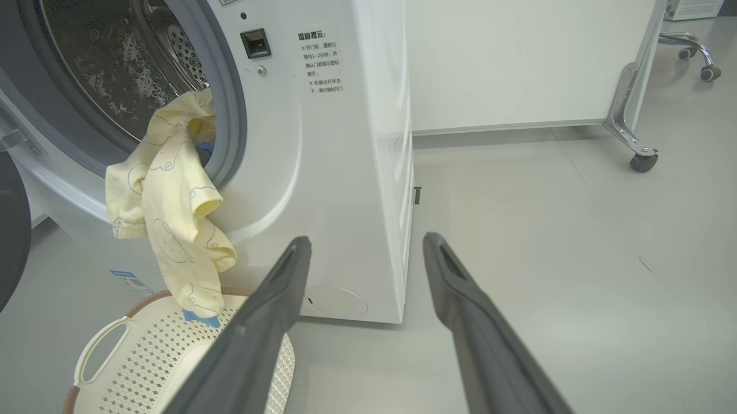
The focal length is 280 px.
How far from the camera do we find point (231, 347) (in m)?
0.061

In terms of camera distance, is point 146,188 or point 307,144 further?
point 146,188

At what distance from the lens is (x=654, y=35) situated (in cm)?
65.1

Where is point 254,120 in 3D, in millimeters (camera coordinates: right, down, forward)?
(-118, -88, 297)

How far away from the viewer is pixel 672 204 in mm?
628

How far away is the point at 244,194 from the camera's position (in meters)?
0.372

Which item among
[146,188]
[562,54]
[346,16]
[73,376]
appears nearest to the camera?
[346,16]

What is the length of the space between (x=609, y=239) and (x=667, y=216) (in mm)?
166

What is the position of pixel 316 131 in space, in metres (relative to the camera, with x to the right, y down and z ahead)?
(-0.047, -0.068, 0.269)

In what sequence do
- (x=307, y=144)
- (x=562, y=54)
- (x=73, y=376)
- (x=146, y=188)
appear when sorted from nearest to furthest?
(x=307, y=144) < (x=146, y=188) < (x=73, y=376) < (x=562, y=54)

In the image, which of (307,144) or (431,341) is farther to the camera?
(431,341)

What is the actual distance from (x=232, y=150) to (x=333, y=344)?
0.380 meters

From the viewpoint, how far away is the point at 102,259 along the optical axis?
53.0cm

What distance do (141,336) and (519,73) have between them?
102.2cm

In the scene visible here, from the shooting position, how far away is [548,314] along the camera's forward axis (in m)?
0.493

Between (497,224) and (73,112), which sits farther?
(497,224)

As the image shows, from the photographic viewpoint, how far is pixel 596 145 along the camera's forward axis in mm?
836

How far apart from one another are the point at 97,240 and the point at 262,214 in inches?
13.96

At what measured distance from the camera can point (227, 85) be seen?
0.272 m

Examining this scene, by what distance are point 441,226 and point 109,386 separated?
682mm

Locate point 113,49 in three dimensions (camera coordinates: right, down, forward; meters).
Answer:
(-0.458, -0.279, 0.487)

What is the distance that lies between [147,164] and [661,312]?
33.97 inches

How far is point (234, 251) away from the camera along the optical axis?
41.6 centimetres
